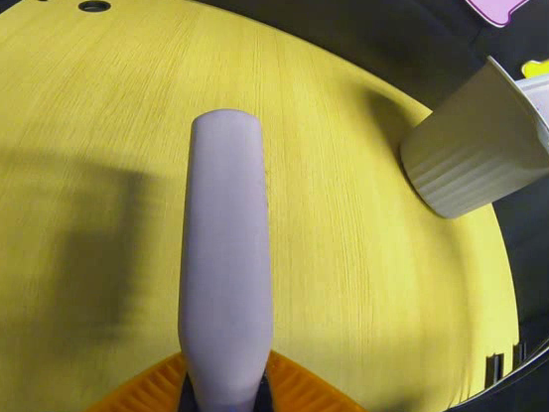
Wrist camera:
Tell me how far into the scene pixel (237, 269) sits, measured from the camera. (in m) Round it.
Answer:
About 0.11 metres
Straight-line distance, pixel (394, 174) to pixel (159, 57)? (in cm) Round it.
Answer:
About 40 centimetres
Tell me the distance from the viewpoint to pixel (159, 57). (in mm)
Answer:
About 358 millimetres
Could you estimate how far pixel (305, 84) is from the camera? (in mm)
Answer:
About 484 millimetres
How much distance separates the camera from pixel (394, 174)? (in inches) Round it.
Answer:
About 19 inches
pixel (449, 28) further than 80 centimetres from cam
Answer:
Nope
